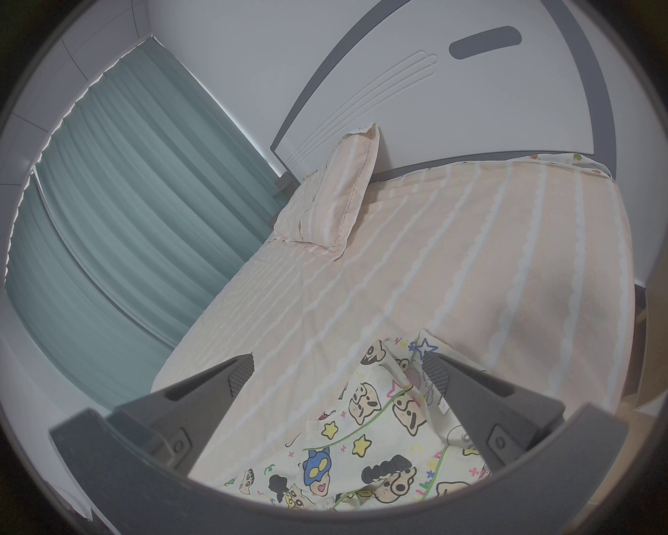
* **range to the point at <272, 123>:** 82.4 centimeters.
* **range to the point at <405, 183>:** 48.7 centimeters.
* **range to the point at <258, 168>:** 135.3 centimeters.
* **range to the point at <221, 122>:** 106.6 centimeters.
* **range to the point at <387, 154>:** 52.6 centimeters.
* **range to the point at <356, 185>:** 49.6 centimeters.
